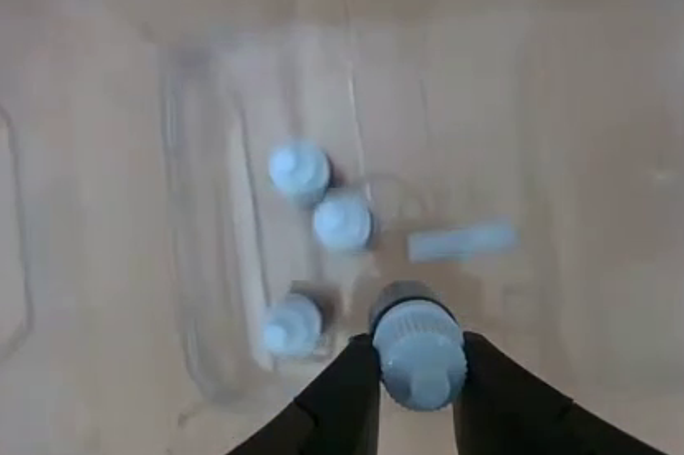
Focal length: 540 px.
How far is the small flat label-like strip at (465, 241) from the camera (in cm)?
22.1
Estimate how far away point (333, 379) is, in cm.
8.2
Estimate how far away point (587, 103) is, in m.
0.217
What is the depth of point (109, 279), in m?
0.227
